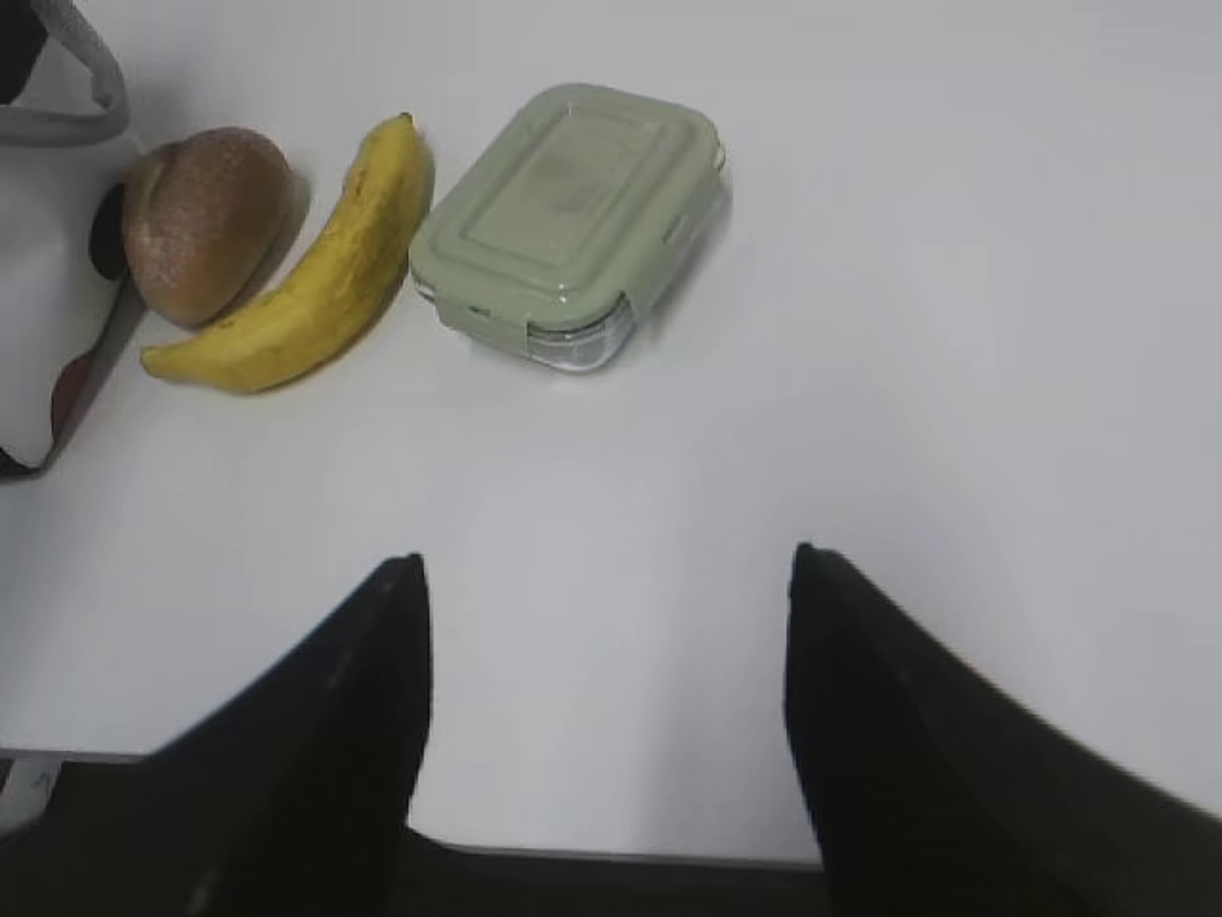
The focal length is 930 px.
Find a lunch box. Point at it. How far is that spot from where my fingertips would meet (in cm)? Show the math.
Where the fingertips would meet: at (606, 620), depth ≈ 12.1 cm
Lunch box: at (568, 191), depth ≈ 40.6 cm
Forward = object depth - fingertip depth = 40.6 - 12.1 = 28.5 cm
Right of the fingertips ≈ -1.9 cm
Down from the fingertips ≈ -12.6 cm
Total distance = √(forward² + right² + down²) = √(28.5² + (-1.9)² + (-12.6)²) = 31.2 cm
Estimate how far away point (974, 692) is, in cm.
8.5
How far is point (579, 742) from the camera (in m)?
0.332
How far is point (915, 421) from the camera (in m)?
0.388
